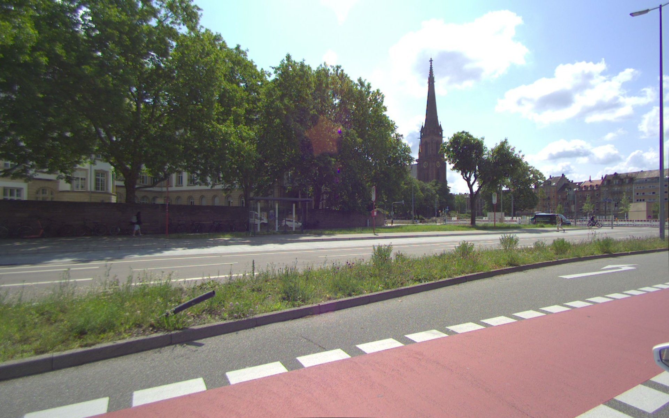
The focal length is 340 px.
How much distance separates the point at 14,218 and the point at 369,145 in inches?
1201

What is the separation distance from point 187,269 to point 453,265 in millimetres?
7072

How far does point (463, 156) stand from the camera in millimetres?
39533

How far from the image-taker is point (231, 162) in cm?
2590

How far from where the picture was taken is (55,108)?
674 inches

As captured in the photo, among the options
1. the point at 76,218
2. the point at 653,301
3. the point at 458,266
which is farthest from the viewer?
the point at 76,218

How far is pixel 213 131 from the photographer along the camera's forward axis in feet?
84.7

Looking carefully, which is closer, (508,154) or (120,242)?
(120,242)

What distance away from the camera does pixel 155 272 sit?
29.7 ft

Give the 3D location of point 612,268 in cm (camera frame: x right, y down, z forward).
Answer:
(763, 151, 951)

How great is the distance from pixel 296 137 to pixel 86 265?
18750 millimetres

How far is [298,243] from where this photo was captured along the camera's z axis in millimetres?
19105

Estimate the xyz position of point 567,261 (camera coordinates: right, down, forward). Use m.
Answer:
(7.02, 1.47, 10.47)

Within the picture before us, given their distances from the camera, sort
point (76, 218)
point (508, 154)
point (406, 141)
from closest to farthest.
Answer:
point (76, 218) < point (508, 154) < point (406, 141)

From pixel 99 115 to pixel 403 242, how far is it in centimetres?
1834

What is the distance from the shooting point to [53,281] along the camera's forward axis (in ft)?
25.1

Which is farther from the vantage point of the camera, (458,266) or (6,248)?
(6,248)

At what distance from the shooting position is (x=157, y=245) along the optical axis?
1731cm

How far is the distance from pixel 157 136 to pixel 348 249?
14.7 m

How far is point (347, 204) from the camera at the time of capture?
4690cm

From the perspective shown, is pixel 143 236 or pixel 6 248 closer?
pixel 6 248

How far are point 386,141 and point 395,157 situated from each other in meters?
11.9

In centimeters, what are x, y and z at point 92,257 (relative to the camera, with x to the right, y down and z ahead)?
(-944, 172, 1326)
